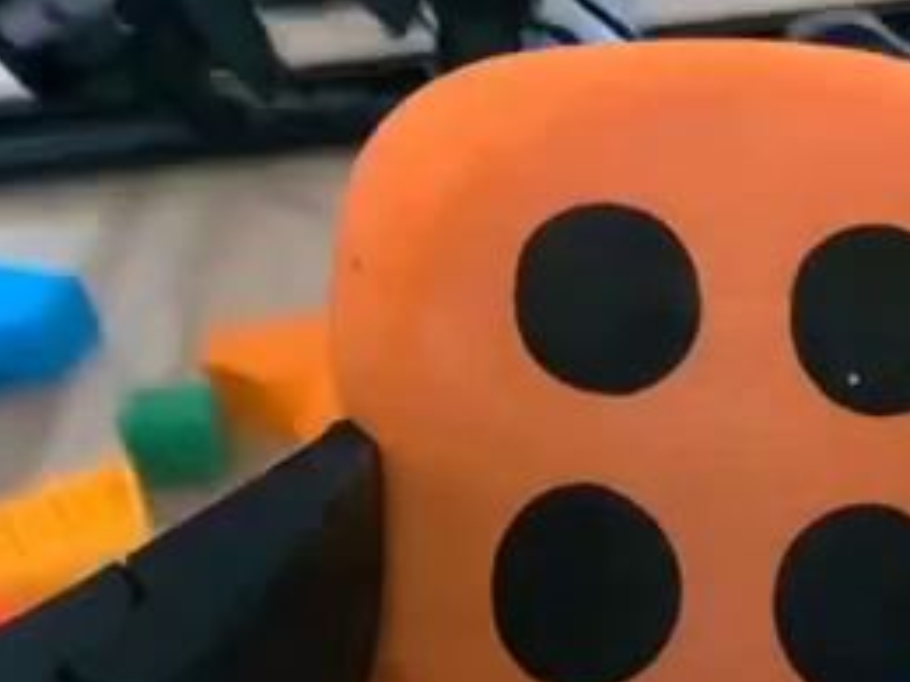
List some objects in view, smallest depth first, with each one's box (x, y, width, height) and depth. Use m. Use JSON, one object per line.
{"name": "green toy block", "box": [119, 381, 109, 109], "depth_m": 0.389}
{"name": "orange toy block", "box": [203, 315, 140, 126], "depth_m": 0.404}

